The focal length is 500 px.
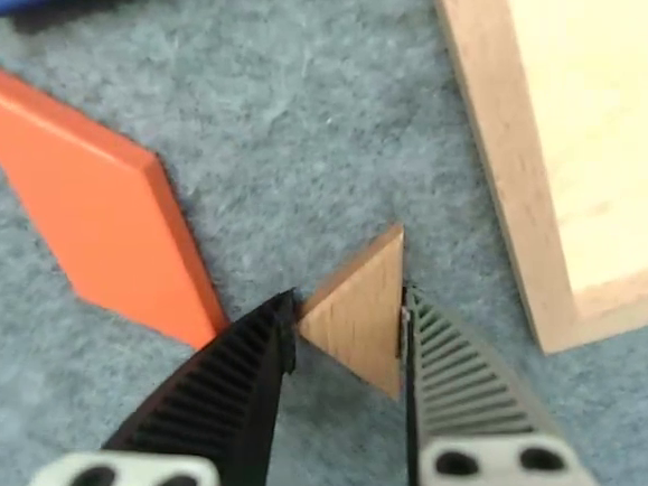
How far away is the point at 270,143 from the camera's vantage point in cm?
9.8

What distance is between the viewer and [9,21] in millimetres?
86

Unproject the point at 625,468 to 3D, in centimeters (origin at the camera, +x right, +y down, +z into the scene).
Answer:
(9.4, 7.0, 15.7)

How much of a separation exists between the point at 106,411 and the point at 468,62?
0.422ft

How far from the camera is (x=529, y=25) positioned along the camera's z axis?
8.3 cm

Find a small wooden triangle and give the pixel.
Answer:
[362,310]

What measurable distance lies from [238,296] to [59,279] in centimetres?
4.0

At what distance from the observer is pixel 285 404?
0.14 metres

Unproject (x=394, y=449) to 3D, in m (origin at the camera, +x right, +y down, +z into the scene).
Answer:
(0.021, 0.062, 0.152)

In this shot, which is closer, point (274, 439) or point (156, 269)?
point (156, 269)

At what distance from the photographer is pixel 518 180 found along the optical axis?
3.70 inches

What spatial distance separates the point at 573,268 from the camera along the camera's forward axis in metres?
0.11

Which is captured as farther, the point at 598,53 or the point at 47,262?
the point at 47,262

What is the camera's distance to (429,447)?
0.247 feet

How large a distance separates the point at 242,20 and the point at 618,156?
0.07 meters

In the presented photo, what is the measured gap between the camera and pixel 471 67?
0.266ft

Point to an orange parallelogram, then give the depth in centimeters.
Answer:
(99, 204), 9.4 centimeters

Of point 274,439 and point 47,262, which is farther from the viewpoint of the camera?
point 274,439
